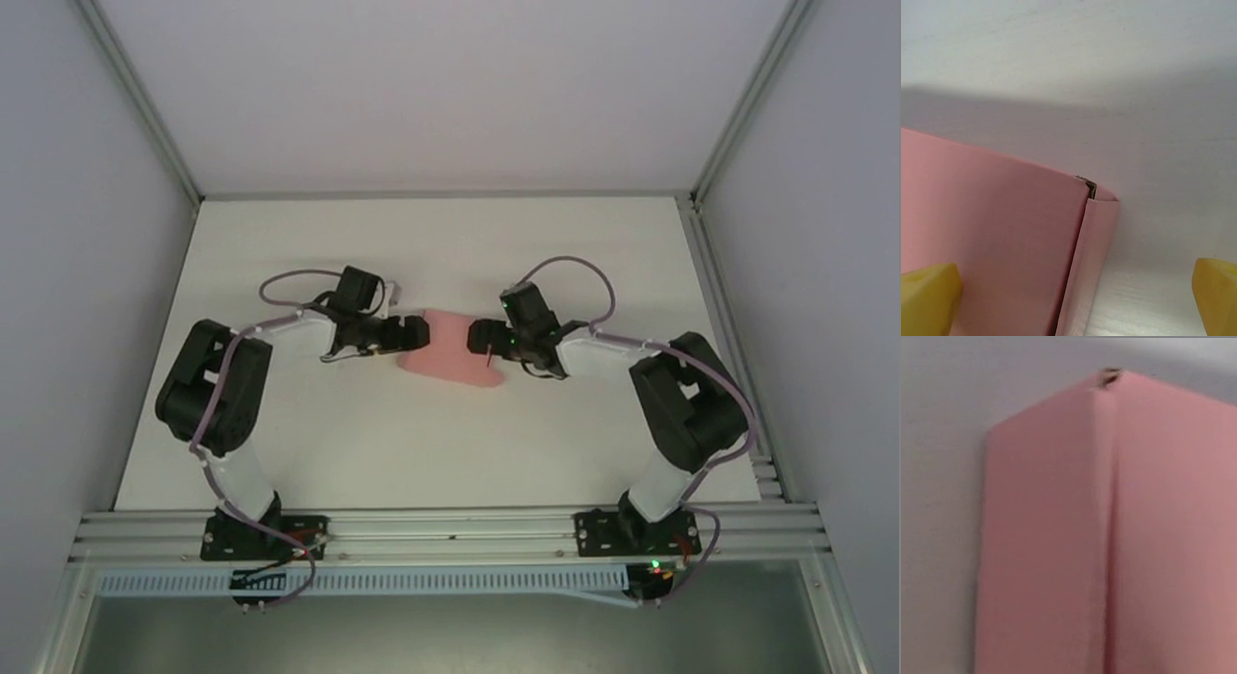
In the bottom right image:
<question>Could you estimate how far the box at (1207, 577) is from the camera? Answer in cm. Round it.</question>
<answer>Maybe 10 cm.</answer>
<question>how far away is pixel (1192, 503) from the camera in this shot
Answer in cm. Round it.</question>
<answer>Roughly 10 cm from the viewpoint.</answer>
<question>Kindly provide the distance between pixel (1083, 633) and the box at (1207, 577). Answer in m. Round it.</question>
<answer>0.03 m</answer>
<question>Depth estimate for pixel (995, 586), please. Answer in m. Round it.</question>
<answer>It's roughly 0.11 m from the lens.</answer>
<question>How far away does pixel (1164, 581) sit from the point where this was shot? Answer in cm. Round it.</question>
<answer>I'd estimate 10 cm.</answer>
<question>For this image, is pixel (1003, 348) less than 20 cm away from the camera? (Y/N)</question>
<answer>Y</answer>
